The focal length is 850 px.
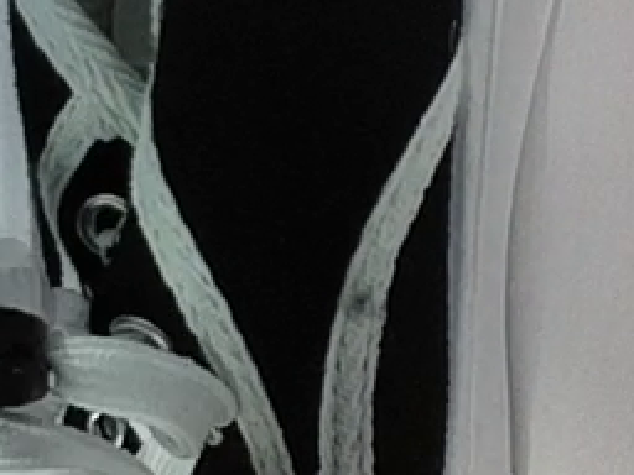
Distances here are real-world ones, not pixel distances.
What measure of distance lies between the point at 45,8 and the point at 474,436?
95 mm

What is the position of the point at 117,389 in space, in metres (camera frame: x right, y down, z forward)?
(-0.024, 0.019, 0.102)

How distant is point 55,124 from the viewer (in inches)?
4.26

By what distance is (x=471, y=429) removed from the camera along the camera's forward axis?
139 millimetres

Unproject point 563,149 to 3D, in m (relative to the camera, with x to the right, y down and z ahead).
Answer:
(0.040, -0.013, 0.134)

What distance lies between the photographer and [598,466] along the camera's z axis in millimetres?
134

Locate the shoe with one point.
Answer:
(330, 40)

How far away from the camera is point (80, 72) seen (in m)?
0.105

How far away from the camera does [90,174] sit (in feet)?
0.351

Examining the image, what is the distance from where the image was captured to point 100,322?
0.108 meters

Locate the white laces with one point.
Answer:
(134,399)

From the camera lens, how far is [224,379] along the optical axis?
10.0cm

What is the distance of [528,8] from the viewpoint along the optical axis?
0.130 meters
